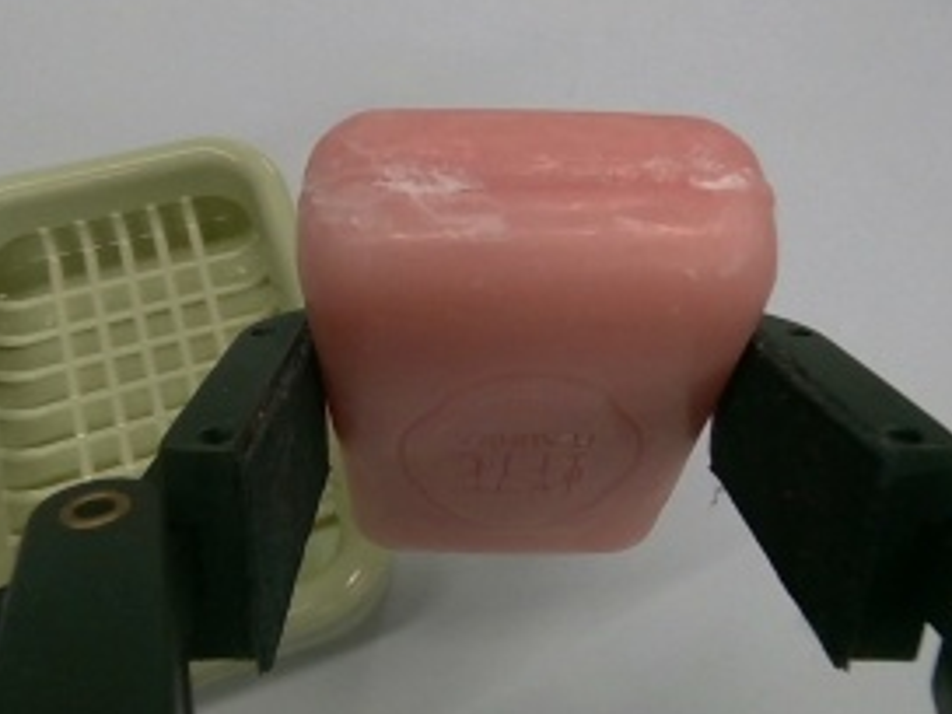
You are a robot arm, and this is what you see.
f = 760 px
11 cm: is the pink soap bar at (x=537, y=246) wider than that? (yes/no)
No.
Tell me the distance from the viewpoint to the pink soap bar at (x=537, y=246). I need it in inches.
I'd say 3.0 in.
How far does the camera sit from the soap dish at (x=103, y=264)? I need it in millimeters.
Looks like 191 mm.
